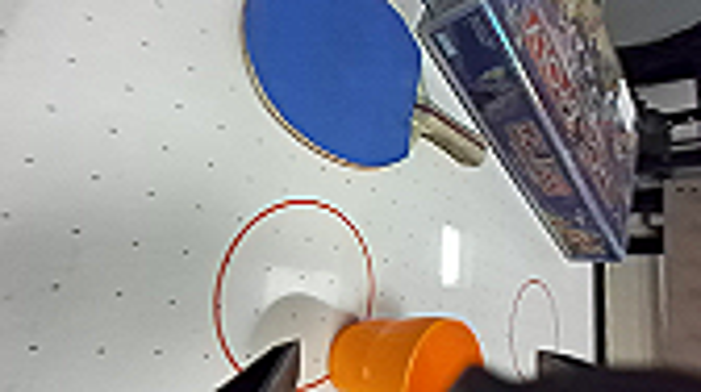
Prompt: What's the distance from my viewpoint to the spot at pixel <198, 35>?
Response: 22.2cm

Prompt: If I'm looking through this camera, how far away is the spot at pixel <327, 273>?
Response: 26.4cm

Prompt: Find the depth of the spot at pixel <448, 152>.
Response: 36.4cm

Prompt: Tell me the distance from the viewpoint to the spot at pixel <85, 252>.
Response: 17.5cm

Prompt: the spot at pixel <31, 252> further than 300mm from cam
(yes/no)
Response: no

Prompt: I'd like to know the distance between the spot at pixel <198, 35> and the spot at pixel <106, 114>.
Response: 7.2cm

